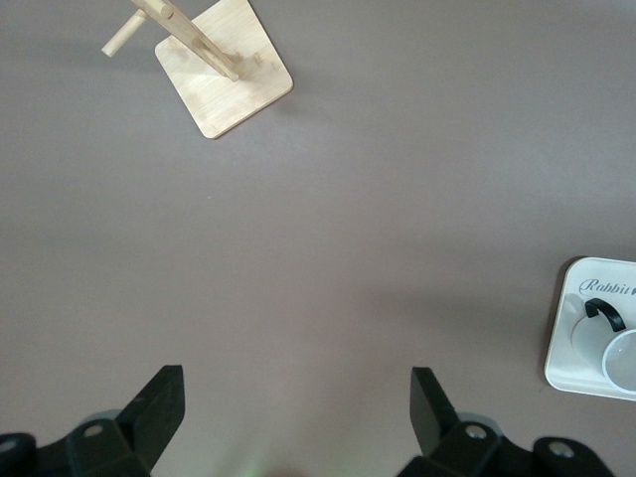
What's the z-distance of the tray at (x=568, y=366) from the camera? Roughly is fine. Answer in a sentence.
The distance between the lens and the tray at (x=568, y=366) is 61 cm.

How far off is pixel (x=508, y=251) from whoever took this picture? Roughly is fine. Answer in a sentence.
Seen from the camera, pixel (x=508, y=251) lies at a depth of 60 cm.

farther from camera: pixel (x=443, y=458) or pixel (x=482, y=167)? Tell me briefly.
For pixel (x=443, y=458) versus pixel (x=482, y=167), the deeper object is pixel (x=482, y=167).

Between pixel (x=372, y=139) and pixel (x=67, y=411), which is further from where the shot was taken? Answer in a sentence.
Out of pixel (x=67, y=411) and pixel (x=372, y=139), the one further from the camera is pixel (x=67, y=411).

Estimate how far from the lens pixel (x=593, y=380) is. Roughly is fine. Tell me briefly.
The distance from the camera to pixel (x=593, y=380) is 61 cm.

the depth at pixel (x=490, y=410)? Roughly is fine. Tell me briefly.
The scene depth at pixel (x=490, y=410) is 64 cm.

